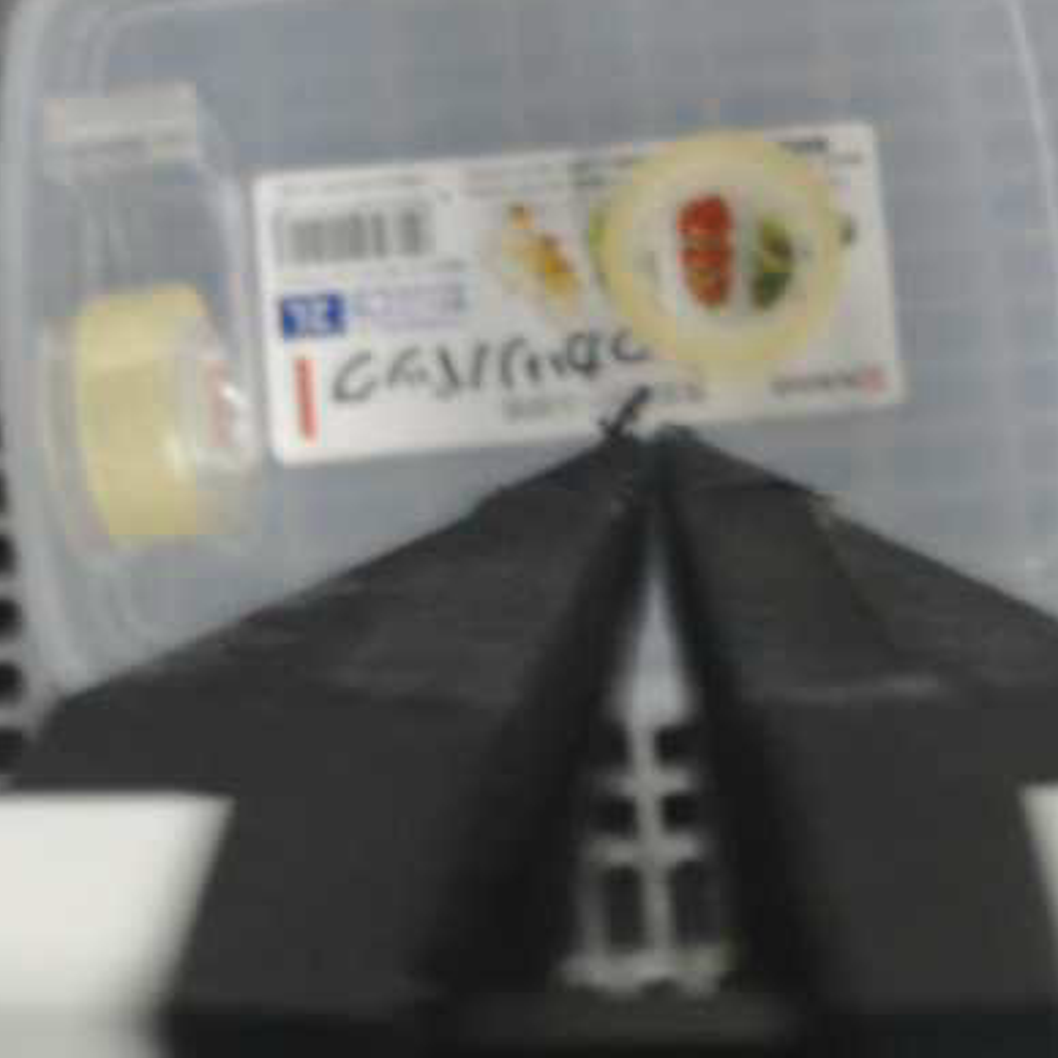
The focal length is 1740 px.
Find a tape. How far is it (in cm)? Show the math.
Pixel: (685, 214)
Endpoints: (598, 249), (840, 261)
Size in pixels = √((840 − 598)² + (261 − 249)²) = 242 px
True size ≈ 4.4 cm
Depth = focal length × true size / size in pixels = 1740 × 4.4 / 242 = 31.6 cm
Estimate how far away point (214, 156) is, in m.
0.299
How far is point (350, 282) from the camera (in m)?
0.317
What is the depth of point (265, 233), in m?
0.318
